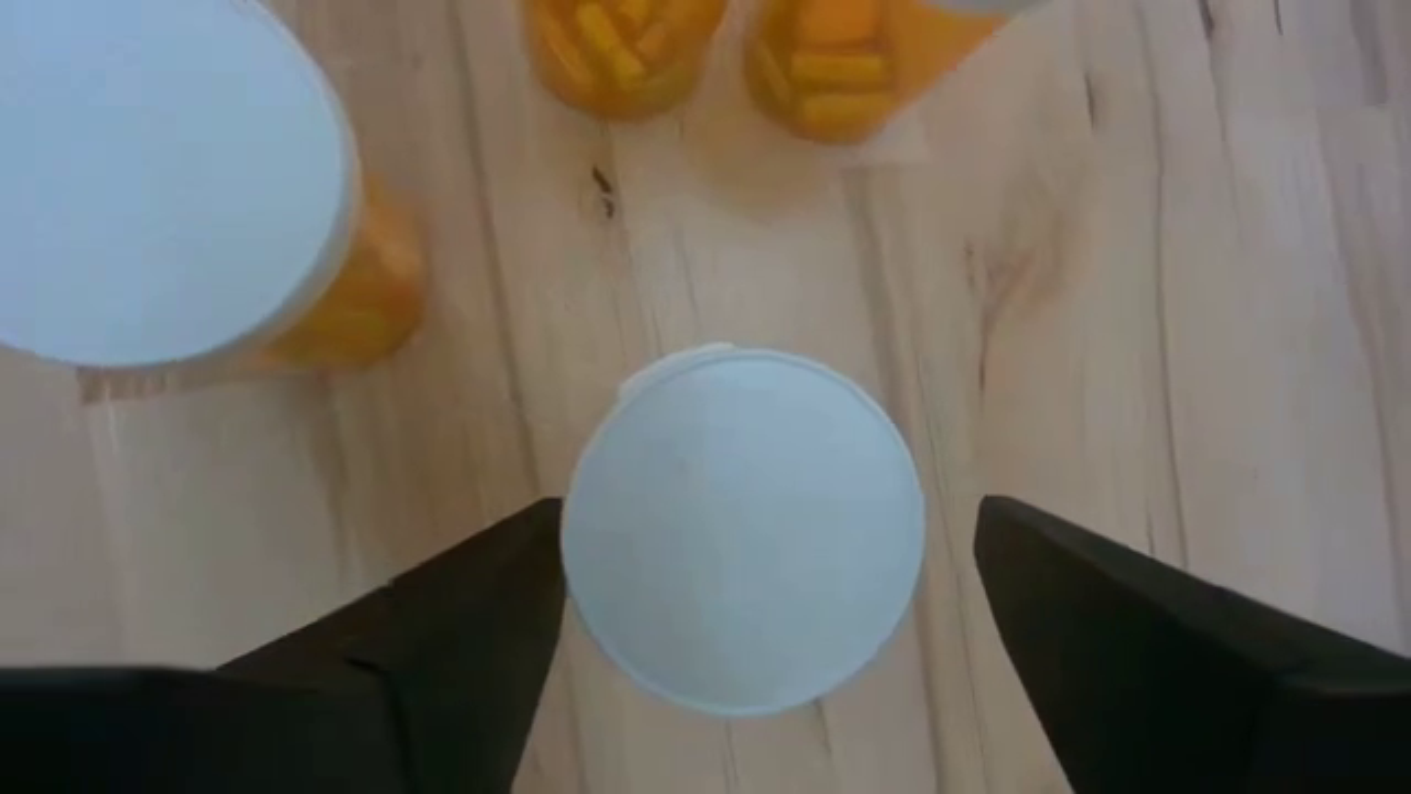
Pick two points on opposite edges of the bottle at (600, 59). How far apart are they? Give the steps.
Physical span ≈ 3.4 cm
Endpoints: (532, 59), (704, 59)
Apparent span = 704 - 532 = 172 px
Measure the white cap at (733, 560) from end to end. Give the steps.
Physical span ≈ 4.2 cm
Endpoints: (686, 703), (801, 360)
Apparent span = sqrt((801 - 686)^2 + (703 - 360)^2) = 362 px
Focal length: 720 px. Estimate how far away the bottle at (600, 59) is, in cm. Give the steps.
Depth = focal length * physical span / apparent span = 720 * 3.4 / 172 = 14.2 cm
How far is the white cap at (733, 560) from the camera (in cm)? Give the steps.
Depth = focal length * physical span / apparent span = 720 * 4.2 / 362 = 8.4 cm
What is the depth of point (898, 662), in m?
0.16
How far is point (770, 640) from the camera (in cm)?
8.3
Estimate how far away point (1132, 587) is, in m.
0.07
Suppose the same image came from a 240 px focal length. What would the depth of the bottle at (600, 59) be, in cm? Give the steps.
Depth = focal length * physical span / apparent span = 240 * 3.4 / 172 = 4.7 cm
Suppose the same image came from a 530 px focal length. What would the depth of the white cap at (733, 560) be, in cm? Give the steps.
Depth = focal length * physical span / apparent span = 530 * 4.2 / 362 = 6.1 cm
